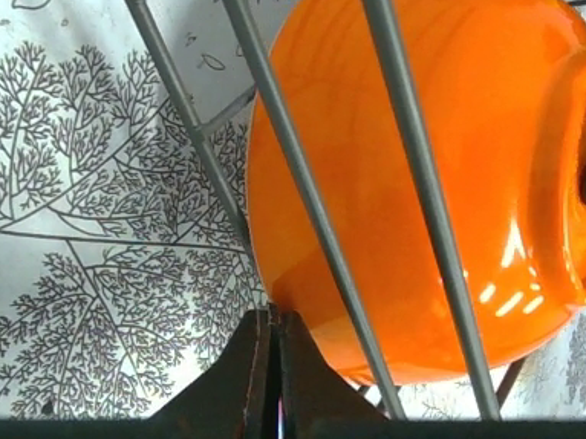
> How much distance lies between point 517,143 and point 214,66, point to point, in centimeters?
Roughly 7.7cm
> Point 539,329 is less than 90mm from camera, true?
No
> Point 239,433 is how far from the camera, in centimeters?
Roughly 7.7cm
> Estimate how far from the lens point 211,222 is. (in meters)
Roughly 0.171m
